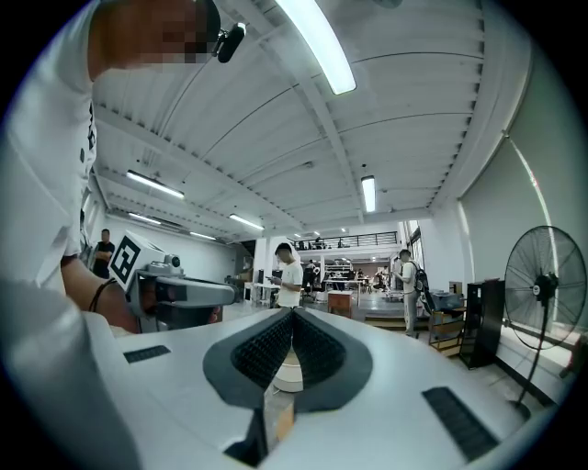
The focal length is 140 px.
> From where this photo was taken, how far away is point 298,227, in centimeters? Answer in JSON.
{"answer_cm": 453.0}
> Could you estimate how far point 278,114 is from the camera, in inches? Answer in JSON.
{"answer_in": 48.8}
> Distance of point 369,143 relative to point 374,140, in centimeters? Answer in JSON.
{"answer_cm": 7.2}
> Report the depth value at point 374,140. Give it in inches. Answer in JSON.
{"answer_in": 56.8}
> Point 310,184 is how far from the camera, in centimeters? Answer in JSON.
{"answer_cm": 255.6}
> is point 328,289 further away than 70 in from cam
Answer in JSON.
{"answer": true}
